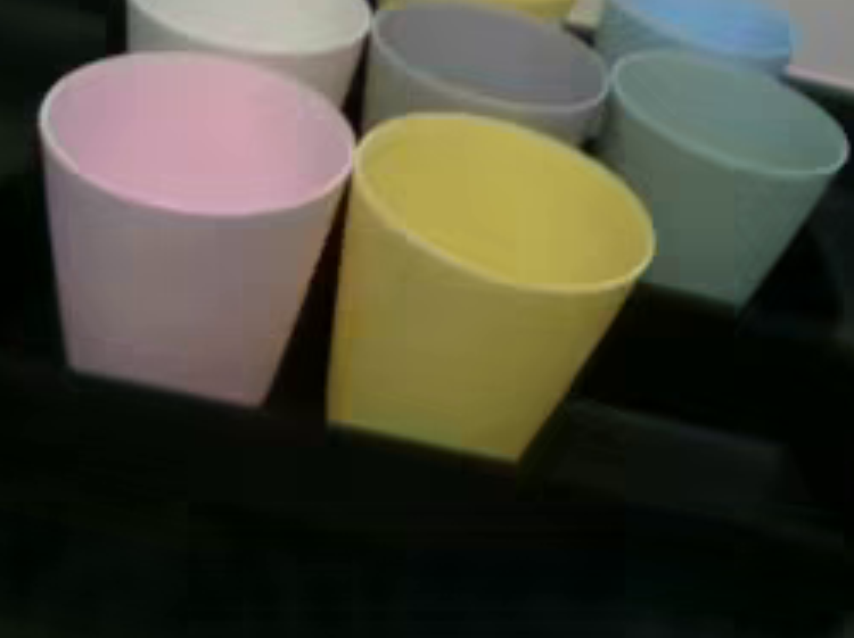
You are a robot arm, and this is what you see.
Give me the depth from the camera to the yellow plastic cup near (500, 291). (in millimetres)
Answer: about 262 mm
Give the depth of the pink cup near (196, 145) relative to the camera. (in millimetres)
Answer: about 315 mm
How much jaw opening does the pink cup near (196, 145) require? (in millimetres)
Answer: about 66 mm
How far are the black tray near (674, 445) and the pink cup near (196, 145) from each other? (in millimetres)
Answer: about 177 mm
